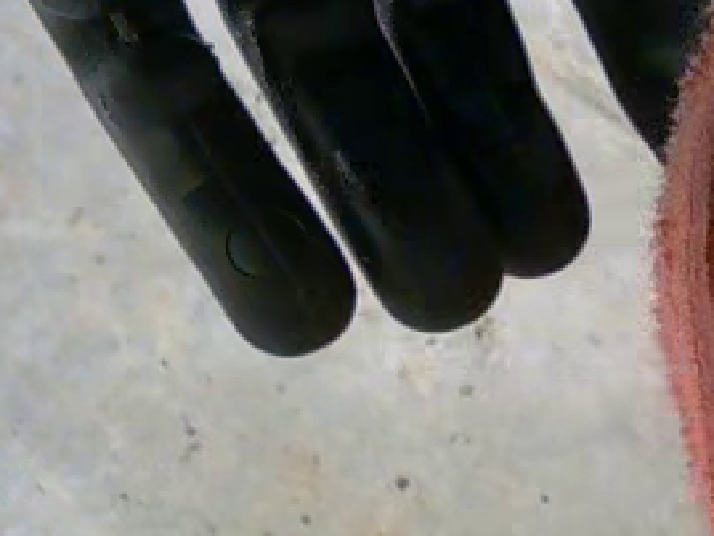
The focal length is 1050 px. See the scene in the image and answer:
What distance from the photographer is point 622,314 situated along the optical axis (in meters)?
0.574

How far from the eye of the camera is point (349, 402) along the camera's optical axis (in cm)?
61.4

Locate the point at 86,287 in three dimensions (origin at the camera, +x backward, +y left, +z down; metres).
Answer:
(-0.693, 0.165, 0.014)

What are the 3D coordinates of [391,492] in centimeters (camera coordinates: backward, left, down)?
(-59.1, -2.0, 12.7)

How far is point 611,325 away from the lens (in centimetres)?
57.4

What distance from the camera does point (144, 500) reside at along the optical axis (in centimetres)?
64.0

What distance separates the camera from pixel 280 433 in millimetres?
623

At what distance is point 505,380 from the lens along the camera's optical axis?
586 millimetres

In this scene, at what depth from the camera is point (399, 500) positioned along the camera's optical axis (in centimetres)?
58.8

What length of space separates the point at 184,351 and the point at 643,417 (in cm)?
28.0

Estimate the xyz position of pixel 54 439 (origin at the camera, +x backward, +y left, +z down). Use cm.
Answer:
(-67.0, 18.0, 10.5)

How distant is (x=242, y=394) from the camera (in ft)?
2.091

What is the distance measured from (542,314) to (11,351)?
33.6 cm

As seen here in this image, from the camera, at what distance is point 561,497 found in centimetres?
55.9
